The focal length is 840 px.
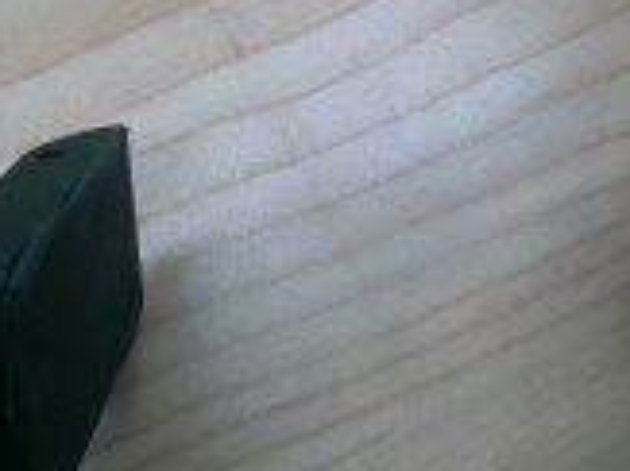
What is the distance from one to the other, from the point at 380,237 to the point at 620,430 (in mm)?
39

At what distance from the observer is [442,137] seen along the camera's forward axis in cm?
11.9

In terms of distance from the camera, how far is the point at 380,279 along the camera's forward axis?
111mm

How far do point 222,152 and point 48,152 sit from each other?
3.3 centimetres

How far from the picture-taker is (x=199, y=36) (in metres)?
0.127

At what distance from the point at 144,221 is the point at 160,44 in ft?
0.096

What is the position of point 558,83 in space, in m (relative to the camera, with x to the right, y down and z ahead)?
(0.036, -0.023, 0.123)

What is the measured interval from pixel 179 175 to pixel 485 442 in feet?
0.177

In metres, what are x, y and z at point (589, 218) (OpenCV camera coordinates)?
(0.038, -0.002, 0.114)

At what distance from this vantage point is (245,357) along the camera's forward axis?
0.107 meters

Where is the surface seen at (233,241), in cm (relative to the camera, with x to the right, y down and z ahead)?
(-1.1, 0.1, 11.4)

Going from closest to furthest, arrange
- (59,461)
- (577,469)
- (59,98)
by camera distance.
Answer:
(59,461), (577,469), (59,98)

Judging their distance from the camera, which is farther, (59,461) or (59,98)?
(59,98)

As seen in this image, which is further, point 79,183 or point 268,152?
point 268,152

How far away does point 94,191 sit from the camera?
0.275 ft

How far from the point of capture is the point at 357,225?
0.375ft

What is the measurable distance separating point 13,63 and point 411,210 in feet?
0.205

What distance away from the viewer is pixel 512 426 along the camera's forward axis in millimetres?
103

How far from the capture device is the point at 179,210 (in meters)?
0.115

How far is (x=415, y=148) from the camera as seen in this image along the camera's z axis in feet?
0.389

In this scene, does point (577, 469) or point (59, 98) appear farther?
point (59, 98)

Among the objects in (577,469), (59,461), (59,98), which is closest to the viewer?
(59,461)
